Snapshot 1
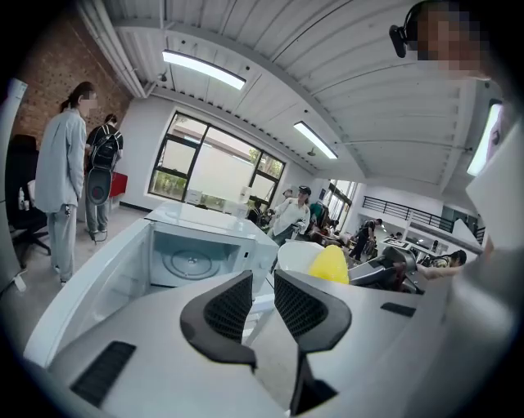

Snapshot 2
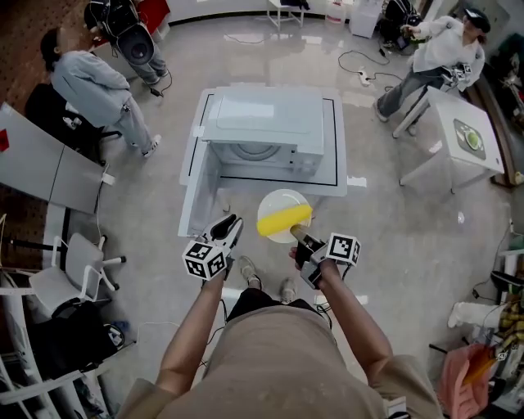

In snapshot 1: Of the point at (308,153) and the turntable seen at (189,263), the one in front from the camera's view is the turntable seen at (189,263).
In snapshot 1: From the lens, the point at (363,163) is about 8 ft away.
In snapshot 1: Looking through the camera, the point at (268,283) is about 2 ft away.
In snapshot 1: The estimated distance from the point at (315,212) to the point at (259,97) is 13 ft.
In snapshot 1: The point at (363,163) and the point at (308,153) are 5 ft apart.
